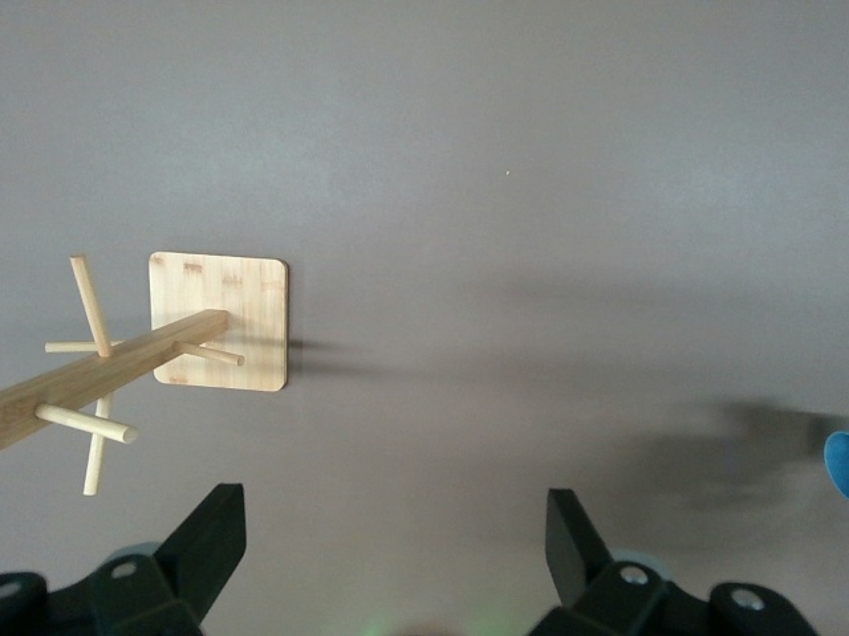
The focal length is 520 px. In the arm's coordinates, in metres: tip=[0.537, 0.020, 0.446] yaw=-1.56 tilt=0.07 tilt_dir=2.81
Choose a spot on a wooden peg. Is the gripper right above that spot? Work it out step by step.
Wooden peg: at (183, 347)
Where the gripper would land: (429, 316)
Gap right in the picture ≈ -0.224 m
Gap up in the picture ≈ -0.004 m
Picture right, in the arm's axes = (cos(yaw), sin(yaw)) = (cos(-1.56), sin(-1.56)) = (0.011, -1.000)
Picture up, in the arm's axes = (-sin(yaw), cos(yaw)) = (1.000, 0.011)
Move = gap right × picture right + gap up × picture up = -0.224 × (0.011, -1.000) + (-0.004) × (1.000, 0.011) = (-0.006, 0.224) m
Target = tip + move = (0.537, 0.020) + (-0.006, 0.224) = (0.531, 0.244) m
Length of the move = √((-0.006)² + 0.224²) = 0.224 m
Lined up (within 0.02 m)? 0.224 ≥ 0.02, so no
